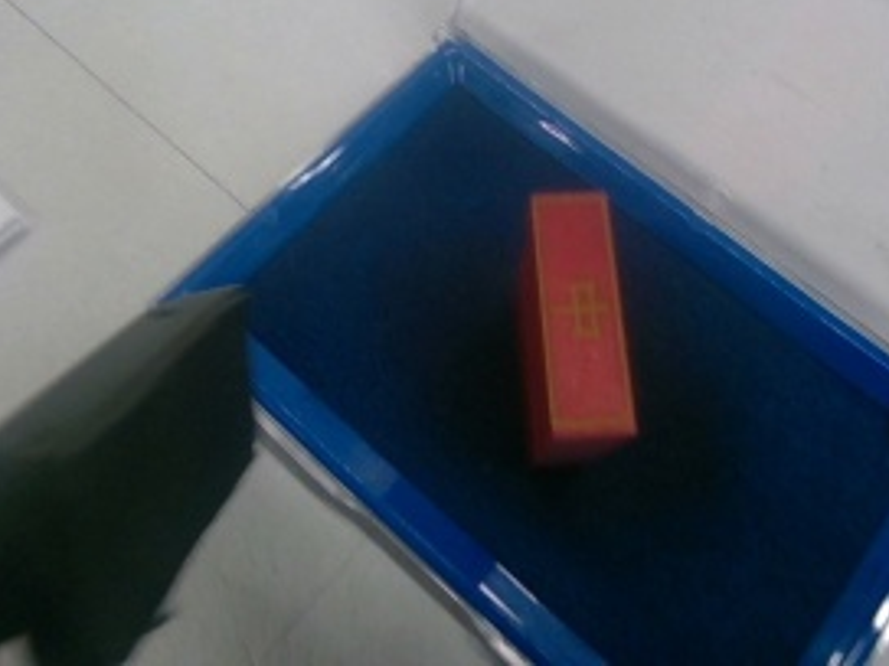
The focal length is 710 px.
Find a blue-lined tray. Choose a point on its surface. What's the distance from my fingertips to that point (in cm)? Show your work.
Where the fingertips would meet: pixel (564, 314), depth ≈ 11.2 cm
Blue-lined tray: pixel (723, 546), depth ≈ 12.1 cm
Forward = object depth - fingertip depth = 12.1 - 11.2 = 0.9 cm
Right of the fingertips ≈ 2.8 cm
Down from the fingertips ≈ 4.0 cm
Straight-line distance = √(forward² + right² + down²) = √(0.9² + 2.8² + 4.0²) = 5.0 cm
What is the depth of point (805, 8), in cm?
18.2
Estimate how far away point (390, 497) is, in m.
0.121
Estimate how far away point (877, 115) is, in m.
0.171
